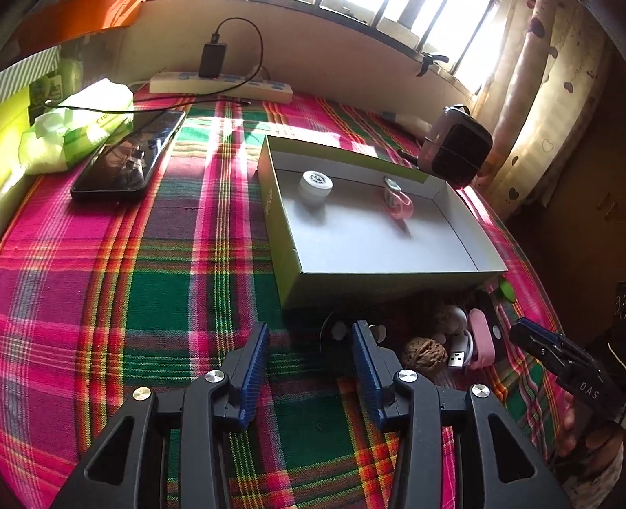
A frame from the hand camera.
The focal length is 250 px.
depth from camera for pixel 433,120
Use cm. approx. 60 cm
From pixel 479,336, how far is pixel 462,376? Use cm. approx. 3 cm
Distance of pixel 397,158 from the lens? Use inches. approx. 15 in
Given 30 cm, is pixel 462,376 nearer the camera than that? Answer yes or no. yes
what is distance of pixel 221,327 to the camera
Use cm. approx. 12 cm
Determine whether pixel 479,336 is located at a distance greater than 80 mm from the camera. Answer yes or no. yes
